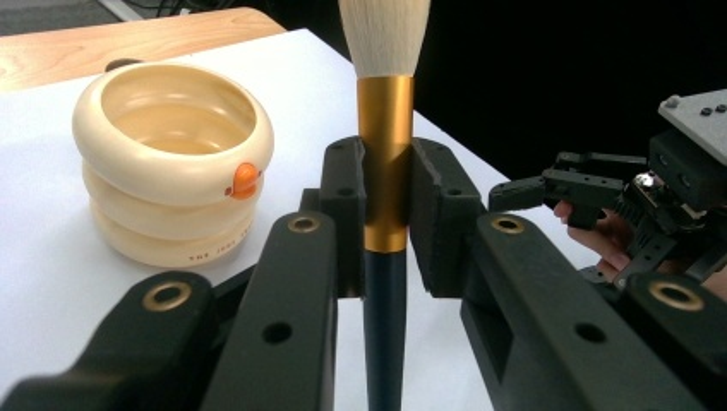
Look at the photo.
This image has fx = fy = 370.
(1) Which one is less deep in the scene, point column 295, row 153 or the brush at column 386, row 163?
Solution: the brush at column 386, row 163
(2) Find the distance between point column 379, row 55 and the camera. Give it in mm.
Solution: roughly 94 millimeters
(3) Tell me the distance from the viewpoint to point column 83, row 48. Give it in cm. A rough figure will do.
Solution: roughly 37 centimeters
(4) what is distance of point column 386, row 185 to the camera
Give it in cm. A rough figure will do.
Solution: roughly 10 centimeters
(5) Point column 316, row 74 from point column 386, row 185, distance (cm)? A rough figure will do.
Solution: roughly 40 centimeters
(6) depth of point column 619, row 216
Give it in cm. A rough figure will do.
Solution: roughly 26 centimeters
